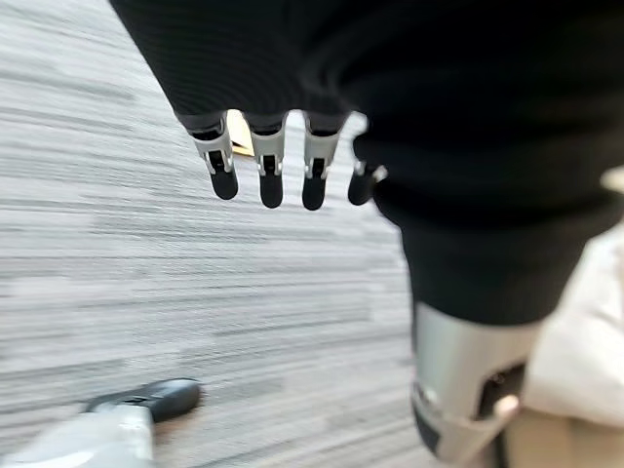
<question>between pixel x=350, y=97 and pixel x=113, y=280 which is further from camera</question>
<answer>pixel x=113, y=280</answer>
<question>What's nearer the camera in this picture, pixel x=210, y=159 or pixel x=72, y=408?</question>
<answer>pixel x=210, y=159</answer>
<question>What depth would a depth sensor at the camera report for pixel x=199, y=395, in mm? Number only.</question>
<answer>553</answer>
